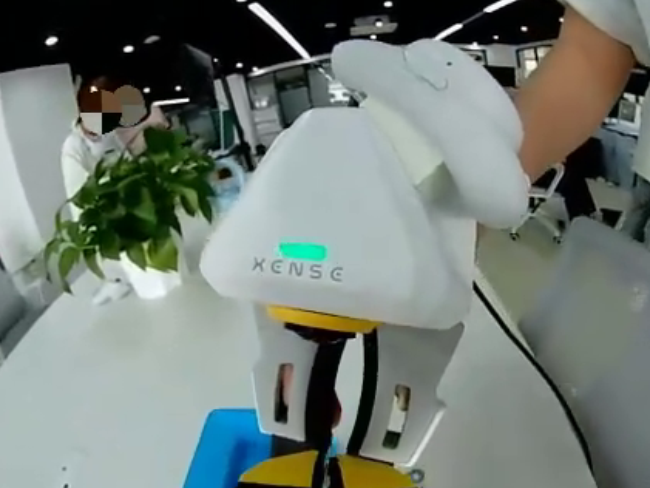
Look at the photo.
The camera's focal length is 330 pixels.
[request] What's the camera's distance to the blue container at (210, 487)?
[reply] Depth: 0.213 meters.
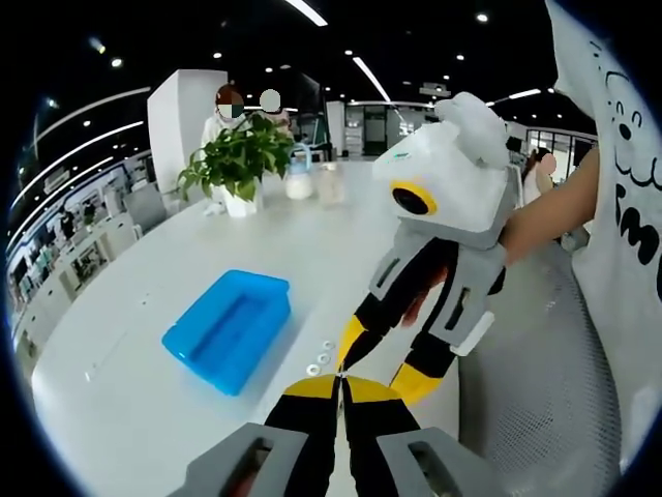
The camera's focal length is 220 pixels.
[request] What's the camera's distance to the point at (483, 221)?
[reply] Depth: 0.090 meters.
